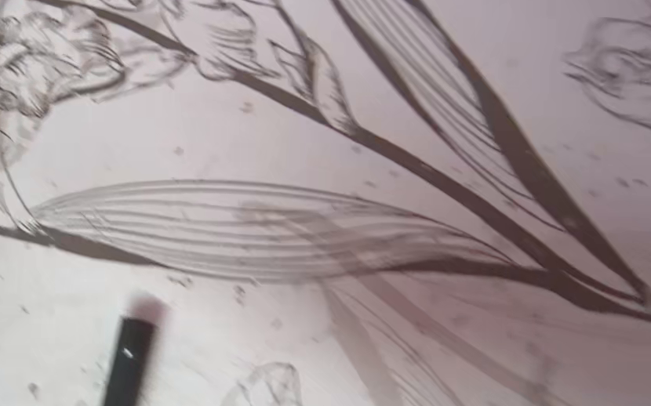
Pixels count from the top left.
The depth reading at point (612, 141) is 228 millimetres.
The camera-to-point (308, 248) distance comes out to 203 millimetres.
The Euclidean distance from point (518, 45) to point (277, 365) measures 142 millimetres.
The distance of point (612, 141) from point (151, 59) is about 170 millimetres.
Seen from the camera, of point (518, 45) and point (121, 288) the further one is point (518, 45).
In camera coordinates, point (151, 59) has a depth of 208 millimetres.
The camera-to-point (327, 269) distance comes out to 203 millimetres.
